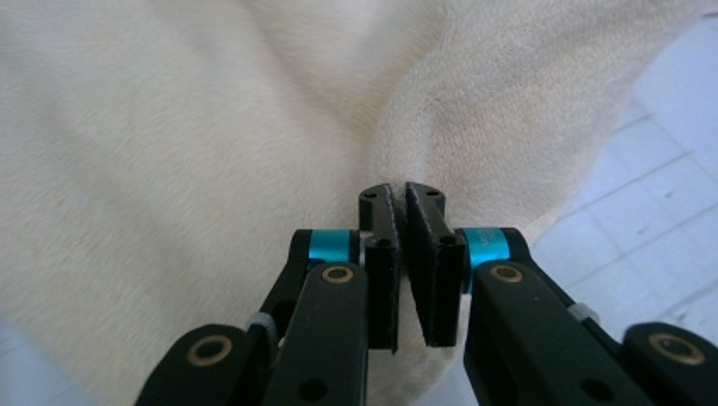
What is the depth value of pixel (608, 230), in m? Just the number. 0.125
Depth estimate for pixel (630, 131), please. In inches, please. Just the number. 5.5
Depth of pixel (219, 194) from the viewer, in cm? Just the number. 13.8
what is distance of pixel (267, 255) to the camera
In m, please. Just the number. 0.116
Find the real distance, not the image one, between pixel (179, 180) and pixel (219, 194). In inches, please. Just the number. 0.7
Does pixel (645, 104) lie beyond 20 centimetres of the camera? no
